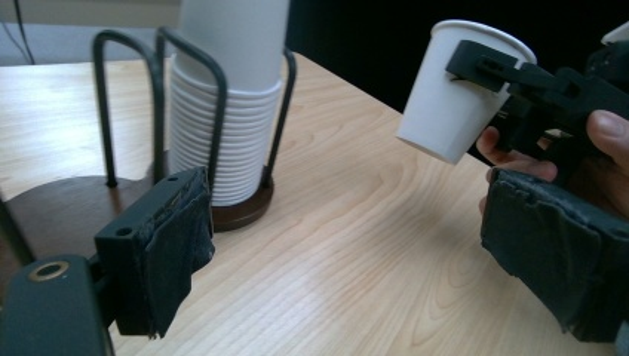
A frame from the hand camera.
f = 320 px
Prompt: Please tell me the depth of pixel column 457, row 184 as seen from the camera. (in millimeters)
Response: It's about 417 mm away.

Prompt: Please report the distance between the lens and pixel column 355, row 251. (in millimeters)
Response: It's 275 mm away.

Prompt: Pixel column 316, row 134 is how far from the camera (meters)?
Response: Depth: 0.414 m.

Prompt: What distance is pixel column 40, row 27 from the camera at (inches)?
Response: Approximately 45.4 in.

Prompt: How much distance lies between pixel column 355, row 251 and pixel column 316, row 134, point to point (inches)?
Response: Approximately 7.3 in.

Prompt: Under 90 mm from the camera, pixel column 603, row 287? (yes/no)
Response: Yes

